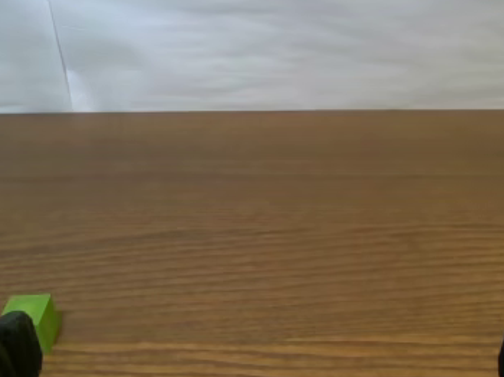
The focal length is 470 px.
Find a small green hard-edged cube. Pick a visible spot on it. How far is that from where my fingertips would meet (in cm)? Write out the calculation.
Where the fingertips would meet: pixel (268, 341), depth: about 9.9 cm
Small green hard-edged cube: pixel (43, 311), depth: about 30.0 cm
Forward = object depth - fingertip depth = 30.0 - 9.9 = 20.1 cm
Right of the fingertips: about -14.3 cm
Down from the fingertips: about 4.3 cm
Straight-line distance = sqrt(forward^2 + right^2 + down^2) = sqrt(20.1^2 + (-14.3)^2 + 4.3^2) = 25.0 cm
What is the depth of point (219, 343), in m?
0.31
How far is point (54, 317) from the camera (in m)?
0.31
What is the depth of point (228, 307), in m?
0.34
